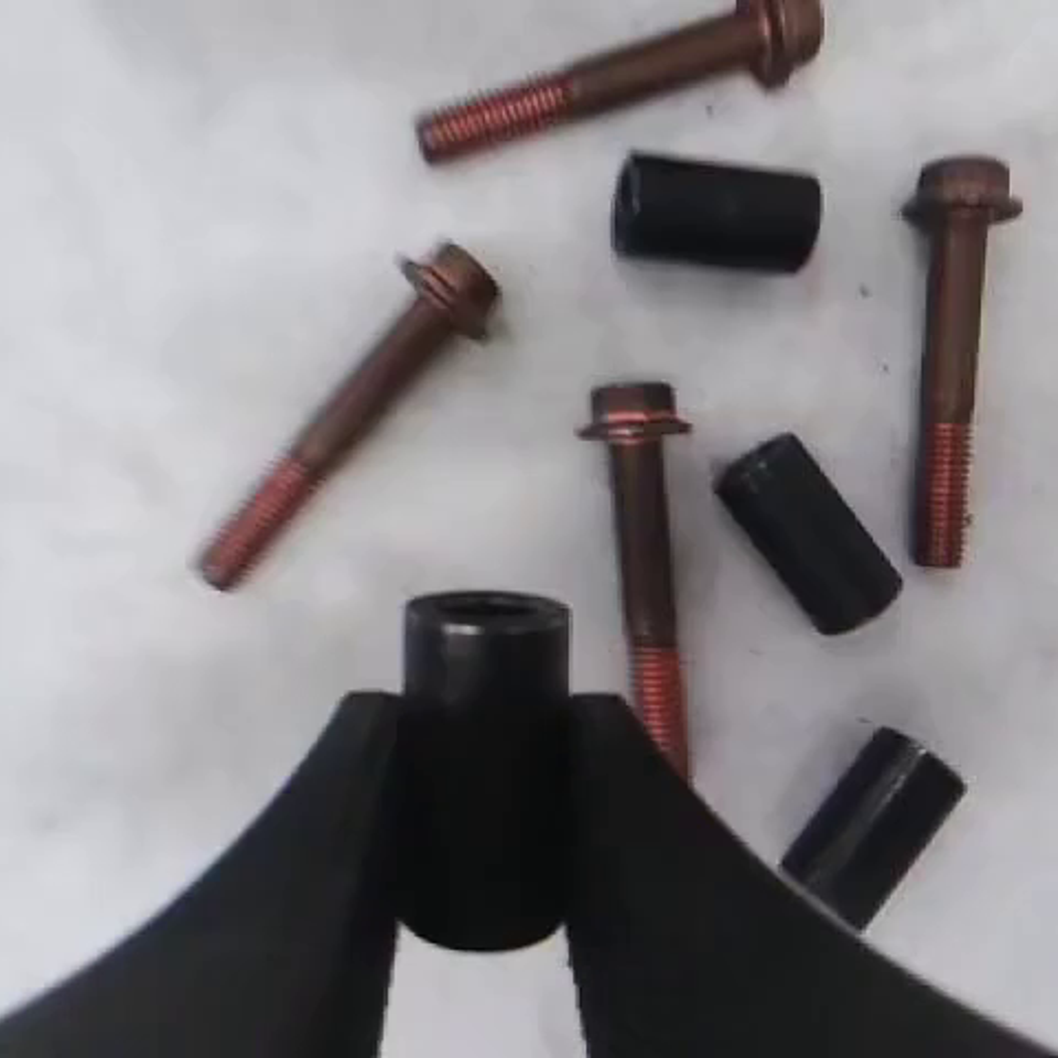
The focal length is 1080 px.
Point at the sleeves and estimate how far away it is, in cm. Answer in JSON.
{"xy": [717, 212], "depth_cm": 18.8}
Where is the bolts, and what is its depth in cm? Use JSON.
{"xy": [640, 541], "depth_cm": 19.4}
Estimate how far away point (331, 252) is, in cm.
19.7
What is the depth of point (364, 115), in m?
0.20
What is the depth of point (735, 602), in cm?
20.5
